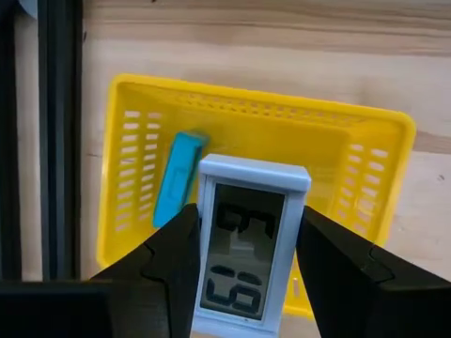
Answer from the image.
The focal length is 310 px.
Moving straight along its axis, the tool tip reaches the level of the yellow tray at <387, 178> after 4.4 centimetres.
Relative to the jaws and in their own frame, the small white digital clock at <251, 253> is 0.0 centimetres to the right, 0.3 centimetres down and 1.4 centimetres back.
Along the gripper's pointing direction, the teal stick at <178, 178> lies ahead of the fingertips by 7.5 centimetres.
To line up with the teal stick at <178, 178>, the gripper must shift left.
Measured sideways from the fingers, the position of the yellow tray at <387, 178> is 7.4 centimetres to the right.
